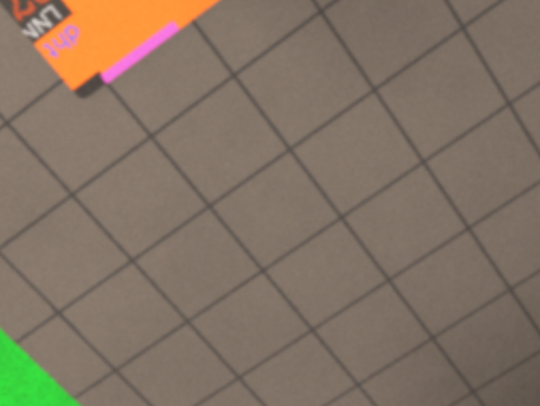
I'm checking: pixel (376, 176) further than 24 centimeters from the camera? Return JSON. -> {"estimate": true}
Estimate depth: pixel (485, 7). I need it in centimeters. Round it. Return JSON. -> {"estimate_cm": 35}
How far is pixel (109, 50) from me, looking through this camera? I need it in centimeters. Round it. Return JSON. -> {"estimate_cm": 33}
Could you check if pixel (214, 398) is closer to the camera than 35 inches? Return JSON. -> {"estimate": true}
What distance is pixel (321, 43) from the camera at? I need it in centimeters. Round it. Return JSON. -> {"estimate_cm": 35}
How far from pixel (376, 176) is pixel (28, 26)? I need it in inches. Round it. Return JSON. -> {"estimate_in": 6}
